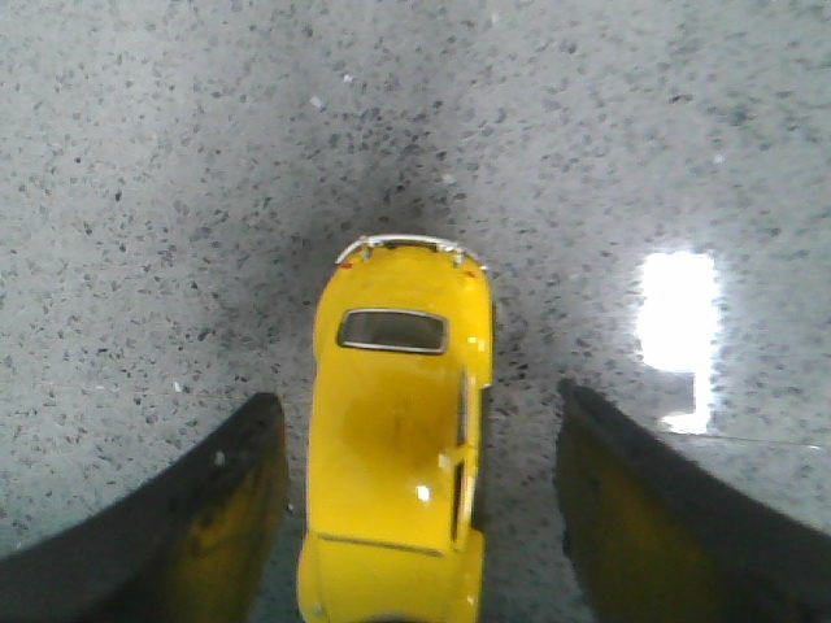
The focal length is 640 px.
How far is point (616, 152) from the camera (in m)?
0.171
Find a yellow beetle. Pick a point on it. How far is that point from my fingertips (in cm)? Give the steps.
Where the fingertips would meet: pixel (414, 467), depth ≈ 11.6 cm
Yellow beetle: pixel (394, 552), depth ≈ 12.8 cm
Ahead = object depth − fingertip depth = 12.8 − 11.6 = 1.2 cm
Right of the fingertips ≈ -0.4 cm
Down from the fingertips ≈ 2.0 cm
Straight-line distance = √(ahead² + right² + down²) = √(1.2² + (-0.4)² + 2.0²) = 2.4 cm
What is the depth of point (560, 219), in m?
0.173
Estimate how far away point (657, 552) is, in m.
0.075
